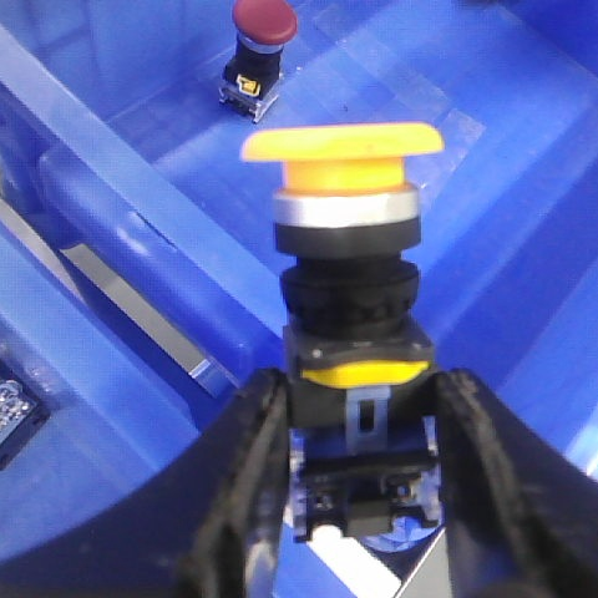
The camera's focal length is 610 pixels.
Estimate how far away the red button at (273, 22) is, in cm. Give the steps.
Real span ≈ 3.7 cm
Opposite edges: (234, 22), (297, 22)
Span in the image = 297 − 234 = 63 px
Depth = focal length × real span ÷ span in the image = 610 × 3.7 ÷ 63 = 35.8 cm
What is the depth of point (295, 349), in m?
0.112
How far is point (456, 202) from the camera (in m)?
0.434
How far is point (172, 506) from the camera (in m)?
0.069
